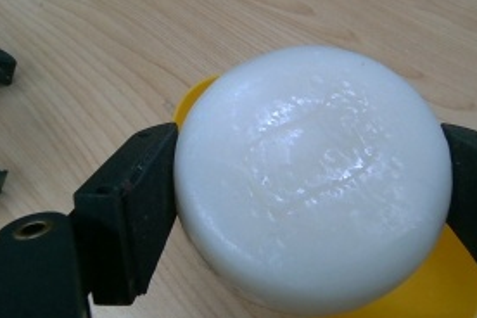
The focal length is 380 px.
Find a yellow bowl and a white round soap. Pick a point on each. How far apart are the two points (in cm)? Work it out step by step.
Yellow bowl: pixel (427, 311), depth ~ 11.6 cm
White round soap: pixel (313, 171), depth ~ 7.8 cm
Difference across the image ~ 6.1 cm
Depth difference = 11.6 - 7.8 = 3.8 cm
Distance = sqrt(difference across the image**2 + depth difference**2) = sqrt(6.1**2 + 3.8**2) = 7.2 cm
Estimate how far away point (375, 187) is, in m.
0.08
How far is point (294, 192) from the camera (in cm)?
7.7
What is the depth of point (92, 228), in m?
0.07
